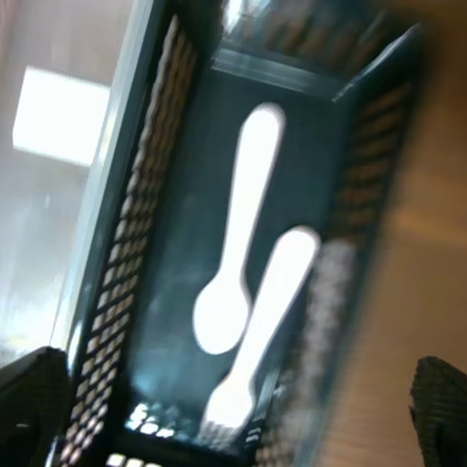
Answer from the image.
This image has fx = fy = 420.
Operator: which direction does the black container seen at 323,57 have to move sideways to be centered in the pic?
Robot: Left.
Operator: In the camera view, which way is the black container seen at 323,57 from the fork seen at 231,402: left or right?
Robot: Right.
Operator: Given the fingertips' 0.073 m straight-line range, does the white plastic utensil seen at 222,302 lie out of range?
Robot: Yes.
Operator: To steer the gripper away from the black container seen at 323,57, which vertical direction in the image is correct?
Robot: Down.
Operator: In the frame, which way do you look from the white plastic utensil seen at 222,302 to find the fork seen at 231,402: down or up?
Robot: Down.
